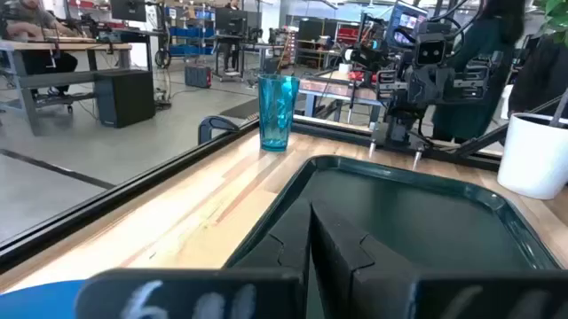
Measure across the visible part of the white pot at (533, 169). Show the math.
Real span ≈ 16.5 cm
Edges: (529, 196), (546, 116)
Span in the image = √((546 - 529)² + (196 - 116)²) = 82 px
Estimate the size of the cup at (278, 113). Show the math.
Real span ≈ 16.5 cm
Edges: (278, 75), (278, 151)
Span in the image = 151 - 75 = 76 px
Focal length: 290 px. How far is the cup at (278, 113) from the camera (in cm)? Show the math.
Depth = focal length · real span / span in the image = 290 · 16.5 / 76 = 63.0 cm
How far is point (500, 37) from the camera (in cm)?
52.0
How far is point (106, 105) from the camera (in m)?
3.108
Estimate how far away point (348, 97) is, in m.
1.663
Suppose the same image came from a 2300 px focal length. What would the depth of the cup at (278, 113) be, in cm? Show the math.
Depth = focal length · real span / span in the image = 2300 · 16.5 / 76 = 499.3 cm
